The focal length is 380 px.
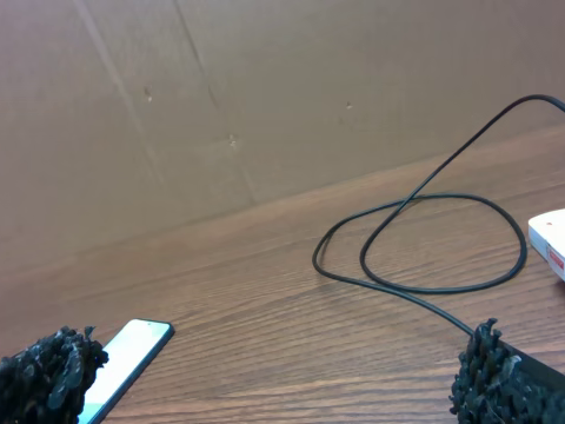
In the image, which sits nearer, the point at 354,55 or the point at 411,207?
the point at 411,207

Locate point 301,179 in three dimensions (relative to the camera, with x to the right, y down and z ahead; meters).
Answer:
(0.032, -0.053, 0.630)

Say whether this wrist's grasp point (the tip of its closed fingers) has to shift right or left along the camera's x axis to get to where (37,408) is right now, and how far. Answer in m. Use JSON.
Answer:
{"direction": "left", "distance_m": 0.049}

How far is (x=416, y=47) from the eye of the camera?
52.3cm

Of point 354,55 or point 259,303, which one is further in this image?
point 354,55

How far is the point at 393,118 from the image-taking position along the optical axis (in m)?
0.569

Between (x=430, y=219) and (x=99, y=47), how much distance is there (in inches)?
20.89

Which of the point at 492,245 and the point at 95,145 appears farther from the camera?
the point at 95,145

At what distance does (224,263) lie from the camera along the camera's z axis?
0.521 meters

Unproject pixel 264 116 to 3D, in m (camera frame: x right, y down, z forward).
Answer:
(-0.028, -0.148, 0.590)

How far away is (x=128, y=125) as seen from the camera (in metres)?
0.620

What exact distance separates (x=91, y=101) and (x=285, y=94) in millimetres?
314

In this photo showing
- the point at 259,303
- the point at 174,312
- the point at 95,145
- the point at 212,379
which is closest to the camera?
the point at 212,379

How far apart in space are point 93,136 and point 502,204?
611 mm

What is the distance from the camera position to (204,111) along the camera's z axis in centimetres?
59.6

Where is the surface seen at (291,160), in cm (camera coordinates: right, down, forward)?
(1.4, -8.3, 61.7)

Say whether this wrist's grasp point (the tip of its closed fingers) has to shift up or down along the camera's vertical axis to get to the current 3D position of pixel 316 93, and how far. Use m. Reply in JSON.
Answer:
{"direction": "up", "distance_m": 0.210}

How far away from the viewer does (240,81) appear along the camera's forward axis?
57.0 cm

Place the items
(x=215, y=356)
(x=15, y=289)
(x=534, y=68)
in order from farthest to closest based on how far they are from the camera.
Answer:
(x=15, y=289)
(x=534, y=68)
(x=215, y=356)

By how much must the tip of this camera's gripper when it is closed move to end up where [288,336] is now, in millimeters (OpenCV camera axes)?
(7, 82, 264)

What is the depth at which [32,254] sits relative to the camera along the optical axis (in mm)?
768

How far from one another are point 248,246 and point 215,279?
0.233ft

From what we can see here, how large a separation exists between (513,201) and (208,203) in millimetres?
457

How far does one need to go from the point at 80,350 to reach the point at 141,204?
63.3 cm

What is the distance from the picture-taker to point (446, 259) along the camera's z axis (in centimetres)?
37.6

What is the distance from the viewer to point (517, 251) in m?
0.352

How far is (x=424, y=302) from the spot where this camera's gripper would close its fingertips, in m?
0.267
